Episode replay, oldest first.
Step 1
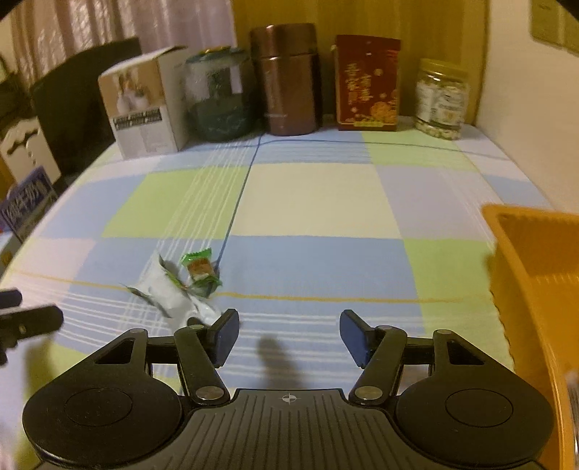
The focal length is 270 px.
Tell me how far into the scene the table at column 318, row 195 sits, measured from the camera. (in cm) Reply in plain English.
30.3 cm from the camera.
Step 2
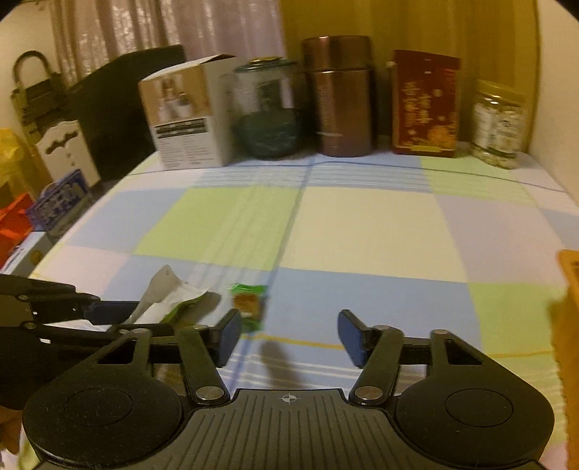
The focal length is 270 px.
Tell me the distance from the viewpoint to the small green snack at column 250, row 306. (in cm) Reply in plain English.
Approximately 20.4 cm.
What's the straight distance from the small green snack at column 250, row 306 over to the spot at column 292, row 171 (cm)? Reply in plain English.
Looks like 24.4 cm.
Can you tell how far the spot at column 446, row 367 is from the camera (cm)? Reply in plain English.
6.2 cm.
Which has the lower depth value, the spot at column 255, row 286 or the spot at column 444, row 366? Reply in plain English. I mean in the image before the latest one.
The spot at column 444, row 366 is nearer the lens.
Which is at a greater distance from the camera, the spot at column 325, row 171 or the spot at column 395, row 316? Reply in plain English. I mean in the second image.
The spot at column 325, row 171 is farther.
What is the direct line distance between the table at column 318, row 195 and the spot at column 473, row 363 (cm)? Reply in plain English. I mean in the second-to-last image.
25.8 cm
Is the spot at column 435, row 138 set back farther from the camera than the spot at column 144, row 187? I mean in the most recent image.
No
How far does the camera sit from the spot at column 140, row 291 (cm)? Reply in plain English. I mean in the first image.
It's roughly 21.9 cm from the lens.
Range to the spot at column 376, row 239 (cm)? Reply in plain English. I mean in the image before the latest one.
Around 24.6 cm.
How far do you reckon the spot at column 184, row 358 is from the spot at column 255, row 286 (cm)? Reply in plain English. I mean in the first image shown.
Best guess: 14.9 cm.
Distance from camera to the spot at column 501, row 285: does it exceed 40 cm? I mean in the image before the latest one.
No
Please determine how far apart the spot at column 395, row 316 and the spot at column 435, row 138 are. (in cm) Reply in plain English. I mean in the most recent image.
Close to 31.8 cm.
